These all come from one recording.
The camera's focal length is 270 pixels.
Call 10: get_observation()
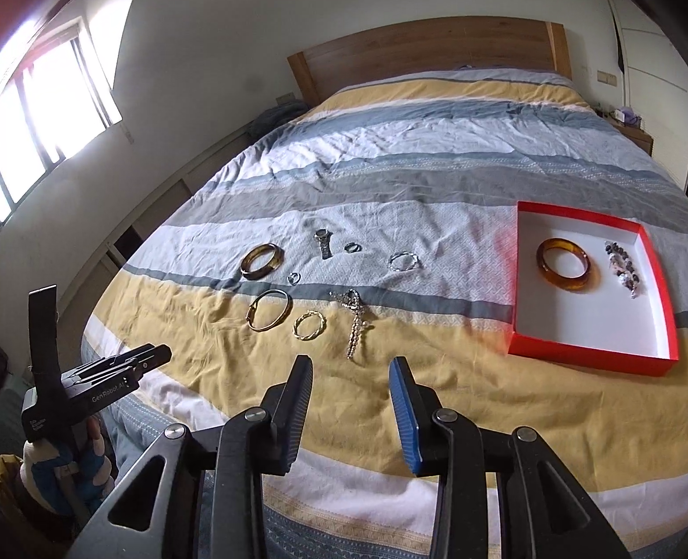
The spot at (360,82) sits 57.7 in from the camera.
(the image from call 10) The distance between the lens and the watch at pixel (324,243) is 16.5 in.
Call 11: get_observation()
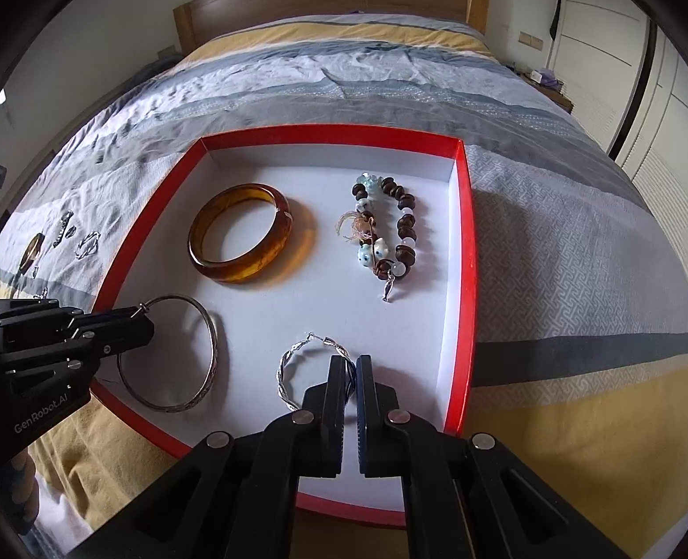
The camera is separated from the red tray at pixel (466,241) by 4.7 in.
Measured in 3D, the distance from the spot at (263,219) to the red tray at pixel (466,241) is 5.0 in.
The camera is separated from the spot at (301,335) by 5.3 in.
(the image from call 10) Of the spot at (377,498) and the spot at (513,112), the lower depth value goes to the spot at (377,498).
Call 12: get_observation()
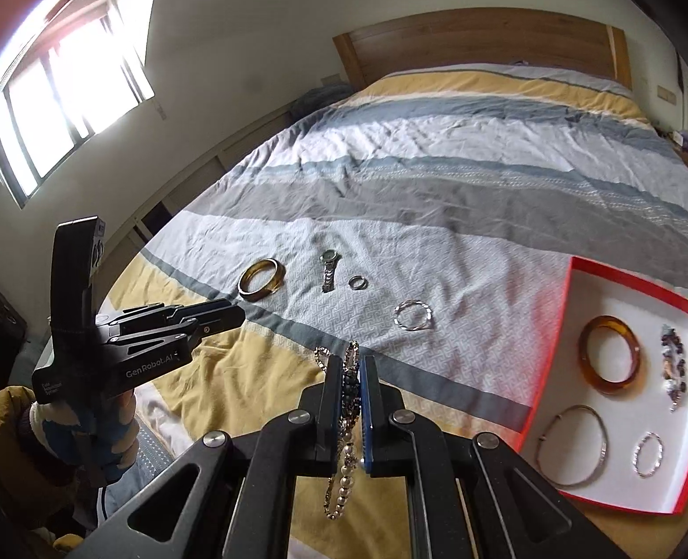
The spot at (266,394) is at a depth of 10.1 in.
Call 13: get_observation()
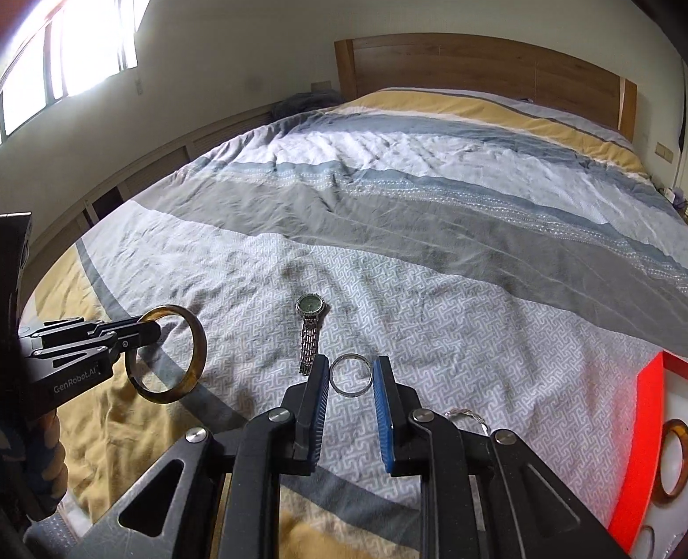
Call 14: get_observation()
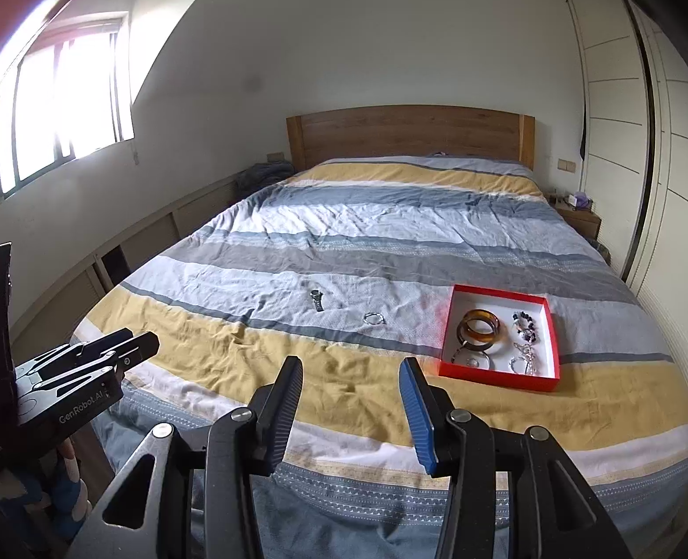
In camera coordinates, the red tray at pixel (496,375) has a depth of 13.3 in.
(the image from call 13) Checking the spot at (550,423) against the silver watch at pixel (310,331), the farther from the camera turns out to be the silver watch at pixel (310,331).
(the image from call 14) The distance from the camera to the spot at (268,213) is 47.4 in.
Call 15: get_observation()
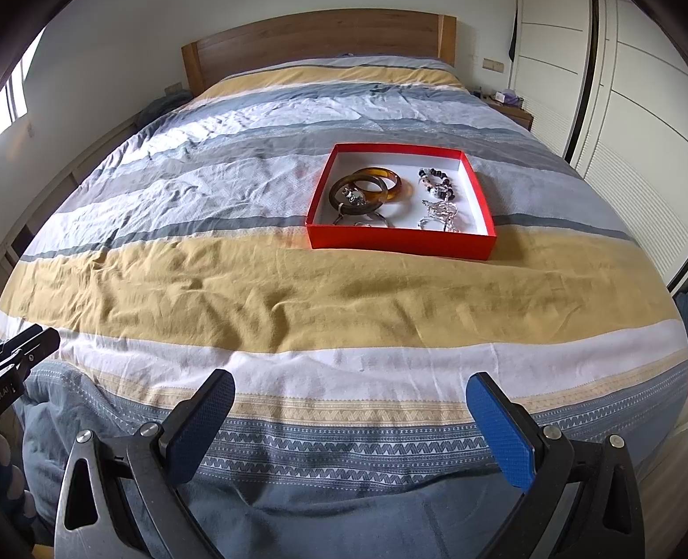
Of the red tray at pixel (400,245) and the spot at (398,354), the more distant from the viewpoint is the red tray at pixel (400,245).
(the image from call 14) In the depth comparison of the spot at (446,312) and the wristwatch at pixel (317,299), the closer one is the spot at (446,312).
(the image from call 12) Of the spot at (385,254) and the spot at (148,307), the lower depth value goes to the spot at (148,307).
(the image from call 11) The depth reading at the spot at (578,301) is 4.9 in.
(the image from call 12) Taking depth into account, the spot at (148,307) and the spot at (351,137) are 29.6 in apart.
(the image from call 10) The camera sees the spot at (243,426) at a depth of 2.6 in.
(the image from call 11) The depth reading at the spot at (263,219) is 6.9 in.
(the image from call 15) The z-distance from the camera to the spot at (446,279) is 9.8 in.
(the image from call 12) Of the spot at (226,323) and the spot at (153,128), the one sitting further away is the spot at (153,128).
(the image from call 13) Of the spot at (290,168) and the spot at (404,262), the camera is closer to the spot at (404,262).
